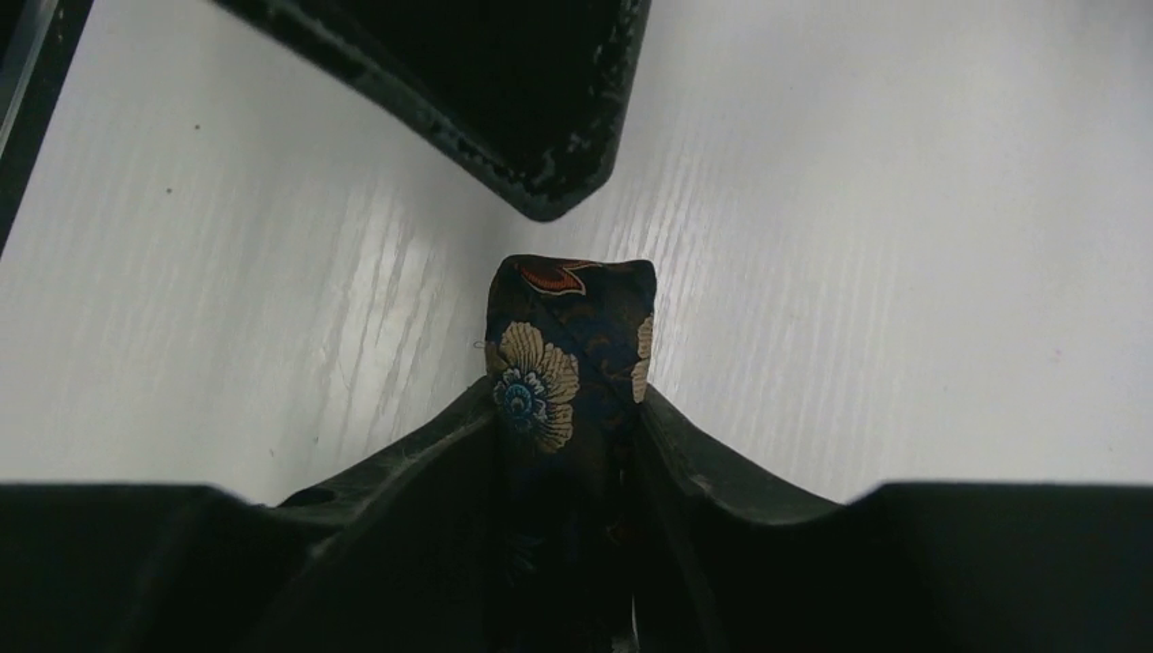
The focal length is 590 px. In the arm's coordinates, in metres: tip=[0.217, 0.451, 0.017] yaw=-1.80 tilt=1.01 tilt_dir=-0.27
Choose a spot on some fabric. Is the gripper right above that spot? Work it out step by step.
Fabric: at (570, 306)
Where the gripper would land: (562, 395)
Error right in the image ≈ 0.000 m
Error up in the image ≈ 0.017 m
Image right, in the arm's axes = (cos(yaw), sin(yaw)) = (cos(-1.80), sin(-1.80)) = (-0.227, -0.974)
Image up, in the arm's axes = (-sin(yaw), cos(yaw)) = (0.974, -0.227)
Move = error right × image right + error up × image up = 0.000 × (-0.227, -0.974) + 0.017 × (0.974, -0.227) = (0.017, -0.004) m
Goal = tip + move = (0.217, 0.451) + (0.017, -0.004) = (0.234, 0.447) m
Distance to move = √(0.017² + (-0.004)²) = 0.017 m
Lined up (within 0.02 m)? 0.017 < 0.02, so yes
